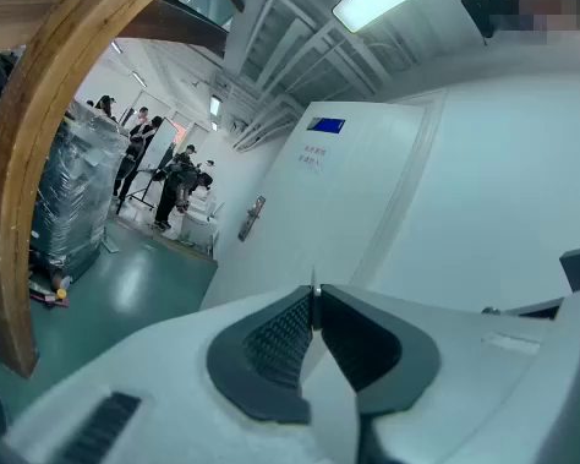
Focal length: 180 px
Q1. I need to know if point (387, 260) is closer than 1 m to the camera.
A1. yep

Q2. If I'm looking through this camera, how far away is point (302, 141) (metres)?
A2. approximately 1.179 m

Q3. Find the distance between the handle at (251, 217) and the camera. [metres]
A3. approximately 1.291 m

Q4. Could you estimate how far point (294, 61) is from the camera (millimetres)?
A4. approximately 1162 mm

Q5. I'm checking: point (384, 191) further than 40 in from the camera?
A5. nope

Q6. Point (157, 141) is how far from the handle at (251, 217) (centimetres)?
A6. approximately 248.7 cm

